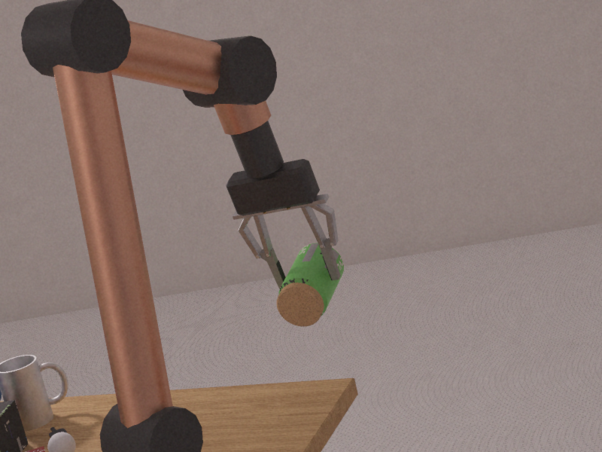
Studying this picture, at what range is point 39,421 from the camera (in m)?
1.978

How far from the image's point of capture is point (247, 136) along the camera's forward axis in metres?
1.570

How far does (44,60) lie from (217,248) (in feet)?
13.278

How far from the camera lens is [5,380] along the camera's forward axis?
1.956 metres

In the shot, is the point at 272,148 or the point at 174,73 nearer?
the point at 174,73

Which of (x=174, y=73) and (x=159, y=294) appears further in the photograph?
(x=159, y=294)

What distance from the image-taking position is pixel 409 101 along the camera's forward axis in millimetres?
5117

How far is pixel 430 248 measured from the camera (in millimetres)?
5290

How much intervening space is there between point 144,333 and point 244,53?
35.5 centimetres

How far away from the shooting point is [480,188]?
17.007ft

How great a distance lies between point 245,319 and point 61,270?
1019mm

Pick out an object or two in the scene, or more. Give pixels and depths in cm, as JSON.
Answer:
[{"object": "mug", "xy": [30, 389], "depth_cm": 196.4}]

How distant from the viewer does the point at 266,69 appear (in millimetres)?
1547

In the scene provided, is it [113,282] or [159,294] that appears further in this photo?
[159,294]

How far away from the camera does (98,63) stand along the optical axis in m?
1.366

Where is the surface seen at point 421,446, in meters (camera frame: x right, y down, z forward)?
(0.342, 0.627, 3.608)

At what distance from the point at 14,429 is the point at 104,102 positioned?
0.697 meters

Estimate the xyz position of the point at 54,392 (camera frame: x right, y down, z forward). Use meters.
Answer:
(-0.910, 0.616, 4.677)
